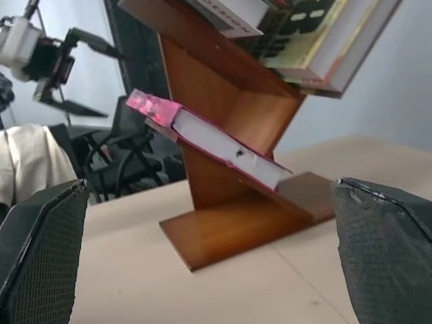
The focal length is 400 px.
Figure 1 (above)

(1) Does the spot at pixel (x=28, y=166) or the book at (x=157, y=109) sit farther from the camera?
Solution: the spot at pixel (x=28, y=166)
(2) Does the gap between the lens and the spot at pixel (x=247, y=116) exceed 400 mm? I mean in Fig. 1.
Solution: yes
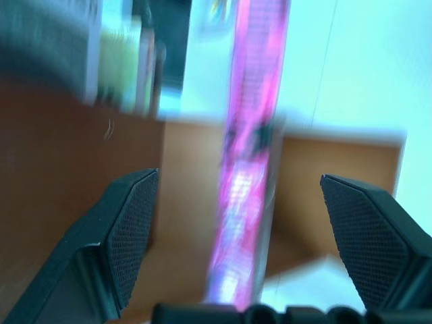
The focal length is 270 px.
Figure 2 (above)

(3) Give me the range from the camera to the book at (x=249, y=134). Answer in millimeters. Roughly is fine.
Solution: approximately 101 mm
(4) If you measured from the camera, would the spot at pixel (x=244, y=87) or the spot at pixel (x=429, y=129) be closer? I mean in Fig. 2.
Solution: the spot at pixel (x=244, y=87)
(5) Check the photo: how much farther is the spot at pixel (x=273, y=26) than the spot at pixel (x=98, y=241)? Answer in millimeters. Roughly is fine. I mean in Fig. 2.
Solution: approximately 33 mm
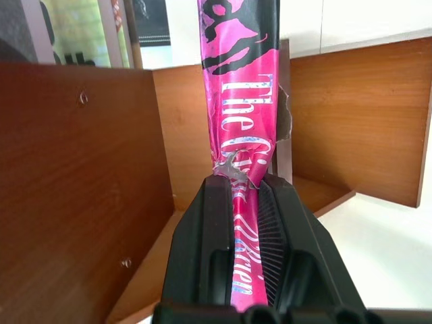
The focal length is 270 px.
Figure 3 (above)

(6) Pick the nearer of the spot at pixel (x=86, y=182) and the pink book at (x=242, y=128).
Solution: the pink book at (x=242, y=128)
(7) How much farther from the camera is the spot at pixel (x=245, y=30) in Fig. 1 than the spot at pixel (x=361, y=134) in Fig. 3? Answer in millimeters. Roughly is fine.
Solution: 143 mm
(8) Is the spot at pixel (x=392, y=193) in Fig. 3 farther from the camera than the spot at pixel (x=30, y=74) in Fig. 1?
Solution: no
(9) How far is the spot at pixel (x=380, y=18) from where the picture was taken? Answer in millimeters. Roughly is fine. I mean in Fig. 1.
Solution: approximately 461 mm
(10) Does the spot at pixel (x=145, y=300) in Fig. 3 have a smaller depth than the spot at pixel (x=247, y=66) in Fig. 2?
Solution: no
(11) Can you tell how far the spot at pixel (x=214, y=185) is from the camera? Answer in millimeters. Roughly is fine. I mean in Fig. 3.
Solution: approximately 86 mm
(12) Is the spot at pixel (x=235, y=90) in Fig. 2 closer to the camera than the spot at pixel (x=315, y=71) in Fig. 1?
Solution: yes
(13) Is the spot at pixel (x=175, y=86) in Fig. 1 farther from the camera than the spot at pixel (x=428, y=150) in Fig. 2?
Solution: yes
